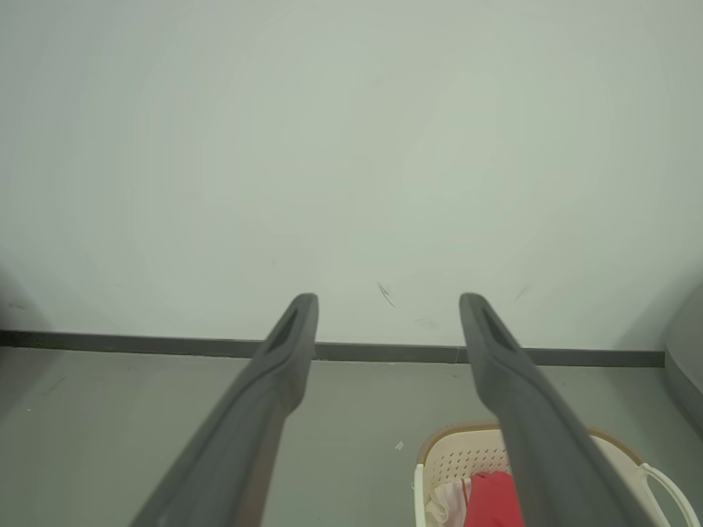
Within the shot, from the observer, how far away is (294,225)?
597mm

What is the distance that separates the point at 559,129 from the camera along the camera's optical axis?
468 millimetres

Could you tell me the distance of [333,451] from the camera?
0.572 metres

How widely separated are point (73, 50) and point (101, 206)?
0.227m

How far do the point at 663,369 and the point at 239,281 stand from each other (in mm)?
879

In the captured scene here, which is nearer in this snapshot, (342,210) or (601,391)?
(342,210)

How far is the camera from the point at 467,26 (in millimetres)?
419

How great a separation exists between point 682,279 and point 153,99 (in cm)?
90.8

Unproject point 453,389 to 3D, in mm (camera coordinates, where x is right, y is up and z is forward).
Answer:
(193, -239, 666)

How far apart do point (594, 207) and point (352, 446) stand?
1.776 feet

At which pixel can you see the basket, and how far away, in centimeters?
(455, 457), 45.8 centimeters

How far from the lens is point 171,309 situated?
0.722m

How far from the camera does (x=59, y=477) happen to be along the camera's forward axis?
0.541m

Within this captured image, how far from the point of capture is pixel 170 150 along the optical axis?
0.547 m

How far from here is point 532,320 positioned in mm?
664

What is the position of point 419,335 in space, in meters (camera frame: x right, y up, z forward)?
(0.136, -0.144, 0.711)

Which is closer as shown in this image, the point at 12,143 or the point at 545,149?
the point at 545,149

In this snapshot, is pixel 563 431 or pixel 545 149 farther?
pixel 545 149
